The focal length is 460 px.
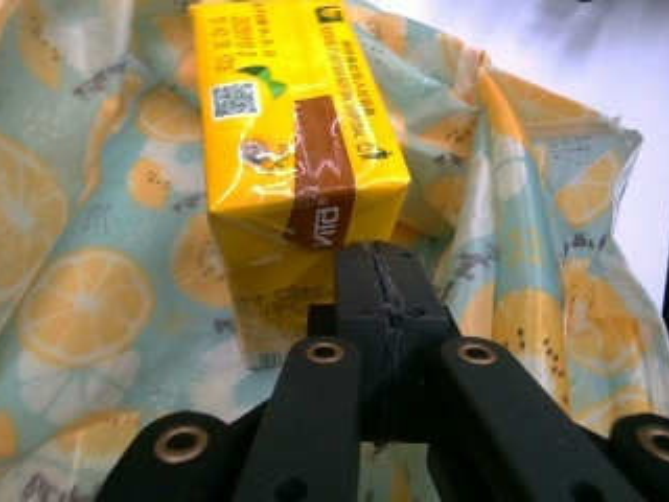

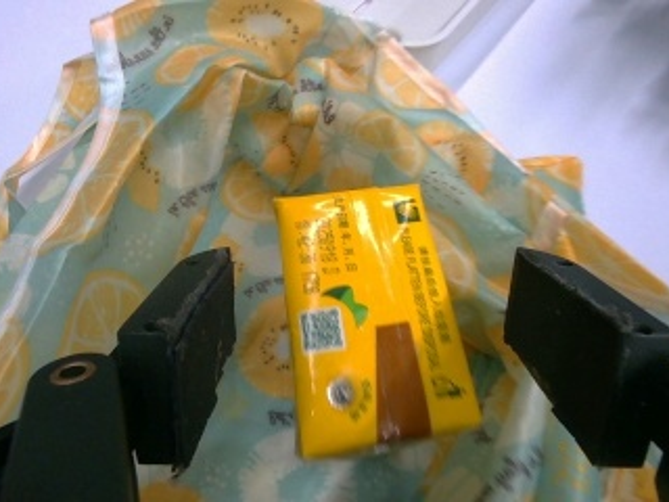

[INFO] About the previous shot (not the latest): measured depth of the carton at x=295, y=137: 107 millimetres
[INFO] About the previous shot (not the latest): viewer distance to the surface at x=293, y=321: 143 millimetres
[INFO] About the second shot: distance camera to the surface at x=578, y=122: 272 millimetres
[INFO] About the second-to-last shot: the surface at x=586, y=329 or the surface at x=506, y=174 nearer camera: the surface at x=506, y=174
